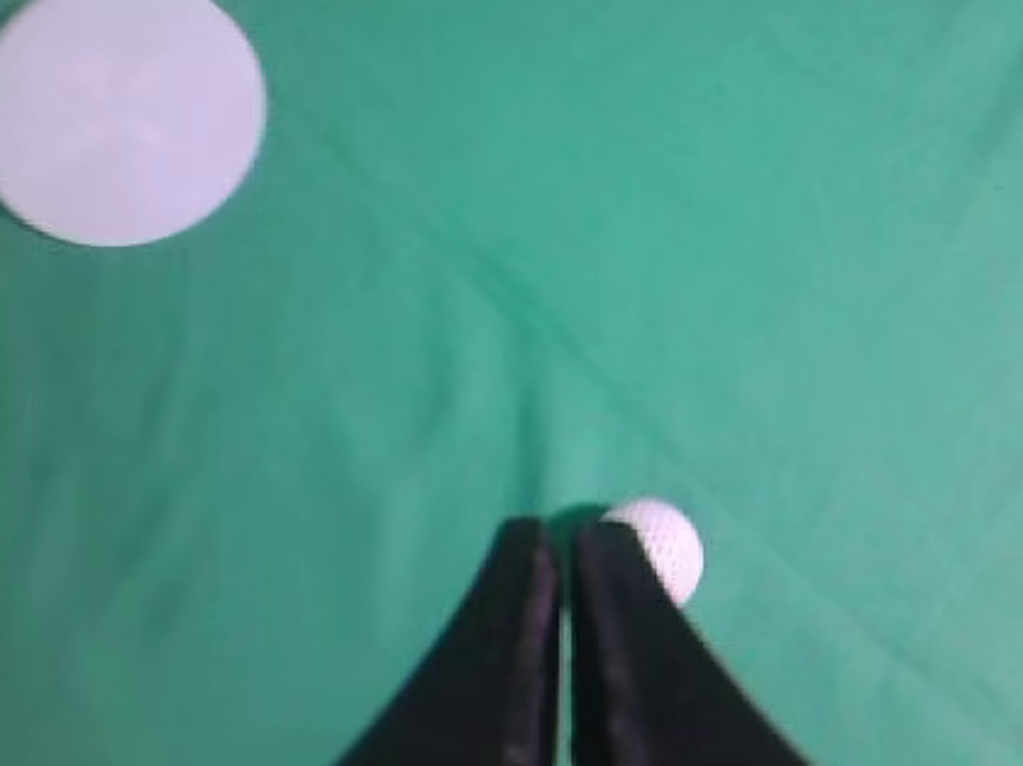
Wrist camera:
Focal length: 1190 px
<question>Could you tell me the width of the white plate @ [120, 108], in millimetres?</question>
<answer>125 mm</answer>
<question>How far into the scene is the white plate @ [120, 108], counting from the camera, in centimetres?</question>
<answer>52.7 cm</answer>
